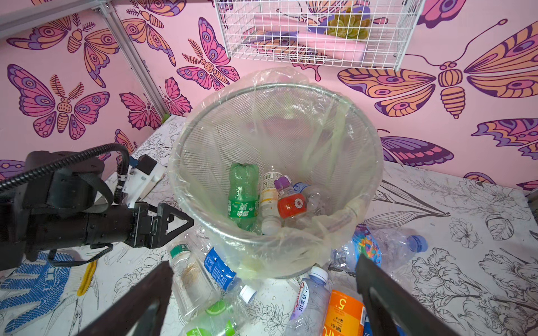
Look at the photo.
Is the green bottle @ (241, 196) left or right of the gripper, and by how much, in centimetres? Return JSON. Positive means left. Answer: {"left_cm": 4.5}
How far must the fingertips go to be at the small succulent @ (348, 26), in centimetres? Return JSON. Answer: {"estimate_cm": 31.7}
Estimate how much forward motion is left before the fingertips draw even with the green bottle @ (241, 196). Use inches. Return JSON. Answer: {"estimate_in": 9.2}
